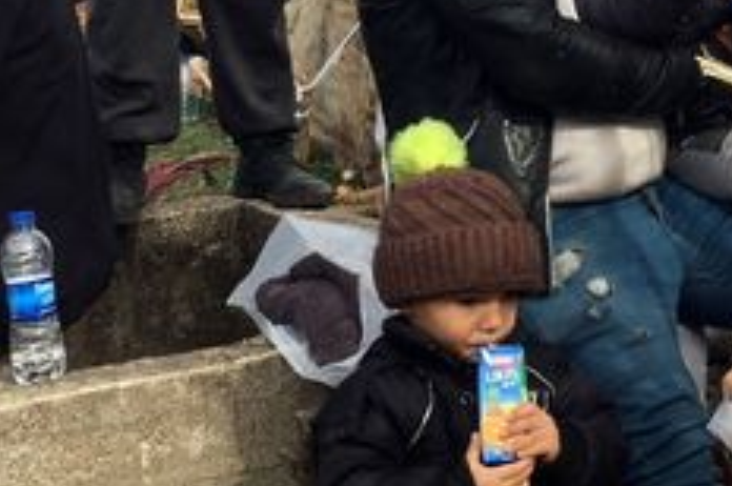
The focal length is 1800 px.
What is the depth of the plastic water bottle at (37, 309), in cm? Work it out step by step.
Edge pixels: (24, 211), (38, 385)
True size ≈ 30.2 cm
Size in the image = √((38 - 24)² + (385 - 211)²) = 175 px
Depth = focal length × true size / size in the image = 1800 × 30.2 / 175 = 310.6 cm
